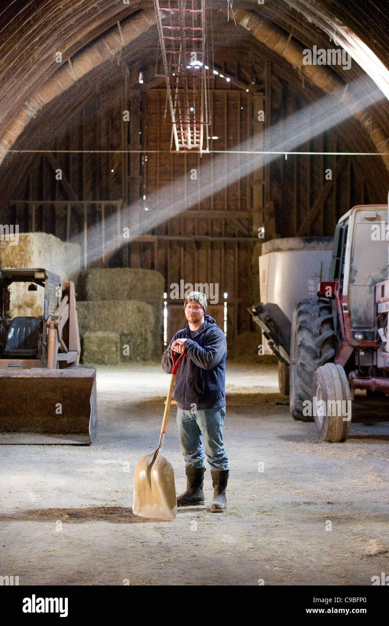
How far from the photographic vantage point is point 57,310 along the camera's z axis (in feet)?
35.8

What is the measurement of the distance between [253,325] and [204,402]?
18.0 m

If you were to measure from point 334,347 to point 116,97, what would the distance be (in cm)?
1693

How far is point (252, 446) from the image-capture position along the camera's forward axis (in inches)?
297

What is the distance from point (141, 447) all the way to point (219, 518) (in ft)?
9.54

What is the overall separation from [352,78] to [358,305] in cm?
863

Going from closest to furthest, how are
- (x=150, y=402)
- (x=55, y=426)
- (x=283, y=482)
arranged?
(x=283, y=482), (x=55, y=426), (x=150, y=402)

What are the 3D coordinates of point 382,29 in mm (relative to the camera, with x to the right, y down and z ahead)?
(3115, -4698, 10953)

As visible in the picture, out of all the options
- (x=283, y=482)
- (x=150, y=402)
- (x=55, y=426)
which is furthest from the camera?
(x=150, y=402)

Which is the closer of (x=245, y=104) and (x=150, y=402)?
(x=150, y=402)

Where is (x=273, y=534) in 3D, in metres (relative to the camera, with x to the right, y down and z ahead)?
(0.52, 1.44, 4.31)

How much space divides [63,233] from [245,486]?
60.6 ft

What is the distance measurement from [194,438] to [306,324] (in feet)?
12.2

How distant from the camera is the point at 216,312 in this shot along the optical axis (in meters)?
22.8

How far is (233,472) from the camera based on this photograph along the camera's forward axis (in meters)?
6.27

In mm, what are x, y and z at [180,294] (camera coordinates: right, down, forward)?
(-482, -645, 22859)

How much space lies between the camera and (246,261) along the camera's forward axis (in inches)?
902

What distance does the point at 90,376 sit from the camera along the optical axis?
7.76m

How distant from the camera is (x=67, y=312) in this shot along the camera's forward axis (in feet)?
36.6

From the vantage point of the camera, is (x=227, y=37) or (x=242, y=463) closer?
(x=242, y=463)

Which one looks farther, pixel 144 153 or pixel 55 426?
pixel 144 153

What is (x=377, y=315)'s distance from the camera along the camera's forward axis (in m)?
7.80
